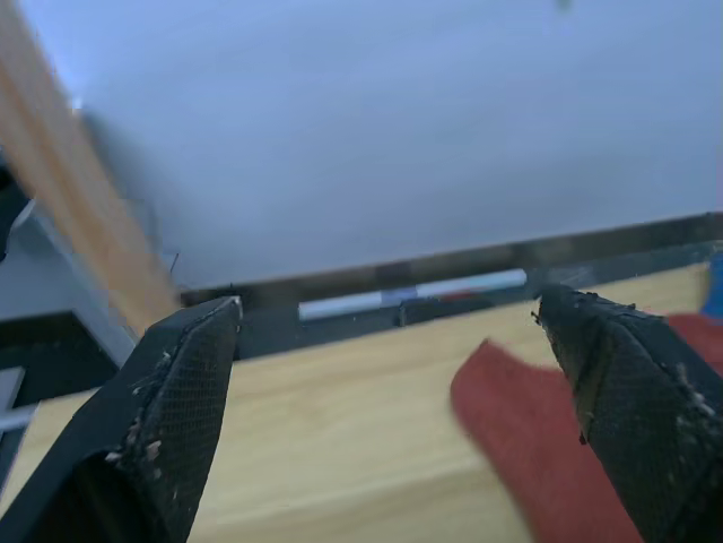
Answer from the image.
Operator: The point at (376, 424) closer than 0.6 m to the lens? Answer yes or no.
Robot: yes
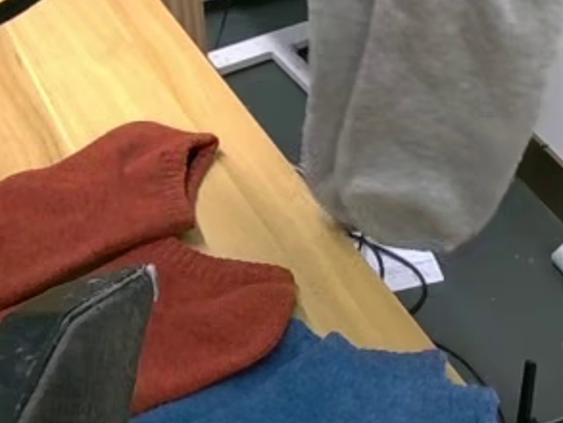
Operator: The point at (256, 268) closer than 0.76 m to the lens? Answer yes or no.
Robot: yes
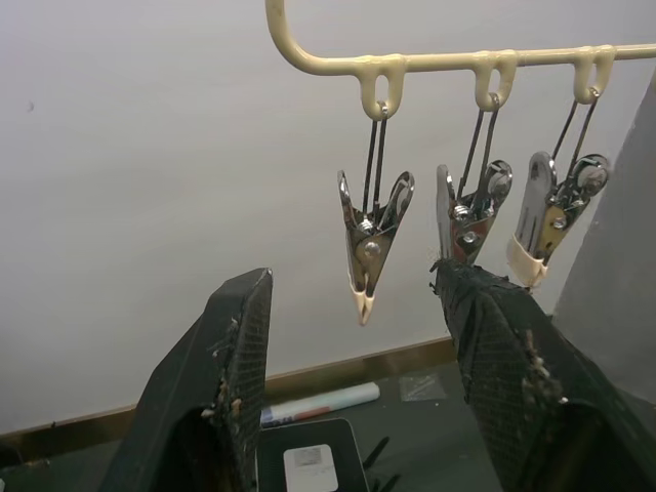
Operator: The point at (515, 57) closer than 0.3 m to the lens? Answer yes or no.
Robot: yes
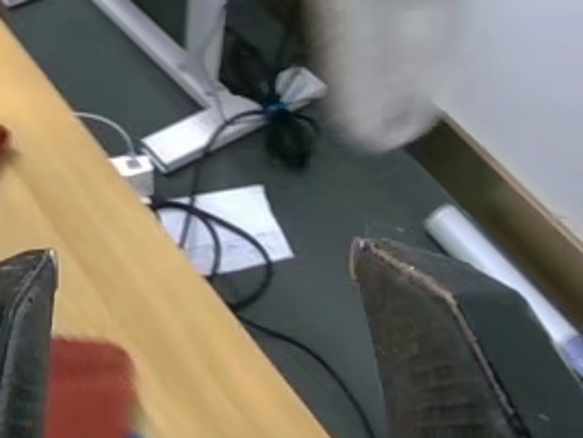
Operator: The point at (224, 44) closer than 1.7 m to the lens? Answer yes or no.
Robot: yes
